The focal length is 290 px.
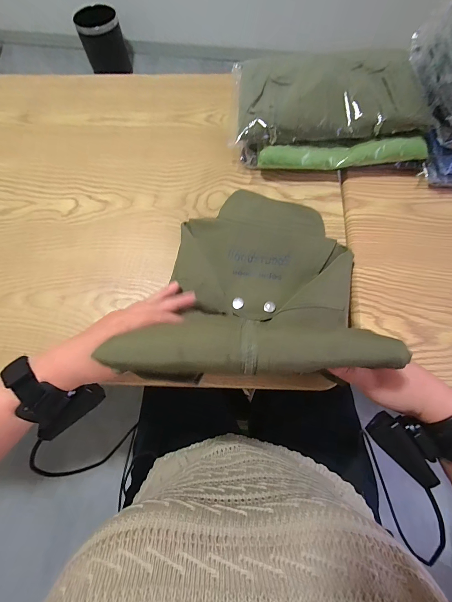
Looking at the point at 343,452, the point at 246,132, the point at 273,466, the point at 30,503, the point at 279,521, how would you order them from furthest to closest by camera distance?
the point at 30,503, the point at 343,452, the point at 246,132, the point at 273,466, the point at 279,521

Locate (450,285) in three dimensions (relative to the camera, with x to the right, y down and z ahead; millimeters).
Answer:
(304, -21, 398)

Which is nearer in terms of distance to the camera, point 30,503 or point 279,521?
point 279,521

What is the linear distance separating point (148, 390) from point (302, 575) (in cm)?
46.6

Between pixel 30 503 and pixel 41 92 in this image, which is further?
pixel 30 503

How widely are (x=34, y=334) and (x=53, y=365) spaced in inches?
5.61

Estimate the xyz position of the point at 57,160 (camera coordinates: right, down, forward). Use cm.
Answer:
(-28.8, -24.1, 50.2)

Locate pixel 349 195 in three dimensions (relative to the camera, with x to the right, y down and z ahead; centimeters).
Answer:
(19.4, -16.5, 46.0)

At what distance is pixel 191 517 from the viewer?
22.2 centimetres

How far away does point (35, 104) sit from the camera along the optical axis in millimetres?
559

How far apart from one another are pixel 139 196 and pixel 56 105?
0.949 ft

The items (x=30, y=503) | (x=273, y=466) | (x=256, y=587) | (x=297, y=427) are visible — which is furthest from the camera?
(x=30, y=503)

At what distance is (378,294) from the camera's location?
1.296 feet

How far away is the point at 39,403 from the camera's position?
0.273m

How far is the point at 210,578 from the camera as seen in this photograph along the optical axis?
0.588 feet

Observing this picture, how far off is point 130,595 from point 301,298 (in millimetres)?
318

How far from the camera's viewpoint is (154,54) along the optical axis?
194.6cm

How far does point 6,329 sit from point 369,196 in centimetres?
55.7

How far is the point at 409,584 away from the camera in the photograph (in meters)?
0.179

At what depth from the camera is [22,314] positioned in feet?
1.322

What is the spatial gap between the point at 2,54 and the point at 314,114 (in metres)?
2.556

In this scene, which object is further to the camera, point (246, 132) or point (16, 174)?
point (16, 174)

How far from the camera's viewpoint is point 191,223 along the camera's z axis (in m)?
0.427
